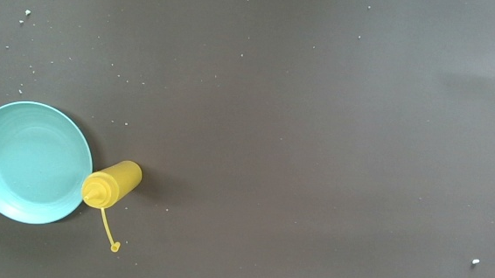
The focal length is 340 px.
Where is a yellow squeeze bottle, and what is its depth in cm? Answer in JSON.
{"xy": [108, 184], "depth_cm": 42.2}
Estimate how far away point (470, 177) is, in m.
0.558
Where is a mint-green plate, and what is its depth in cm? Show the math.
Position in the image: (31, 161)
Edges: (11, 217), (48, 105)
Span in the image = √((48 − 11)² + (217 − 105)²) = 118 px
Physical span ≈ 19.6 cm
Distance from the camera = focal length × physical span ÷ span in the image = 340 × 19.6 ÷ 118 = 56.5 cm
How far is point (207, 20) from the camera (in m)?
0.524
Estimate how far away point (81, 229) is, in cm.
58.0
